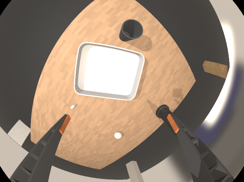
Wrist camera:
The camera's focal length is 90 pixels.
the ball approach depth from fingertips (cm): 22.3
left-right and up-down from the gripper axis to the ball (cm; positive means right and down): (-1.1, 35.9)
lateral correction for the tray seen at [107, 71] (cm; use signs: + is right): -4.4
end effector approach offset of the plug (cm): 23.4
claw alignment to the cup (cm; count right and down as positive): (4.7, -13.8)
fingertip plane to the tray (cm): 28.6
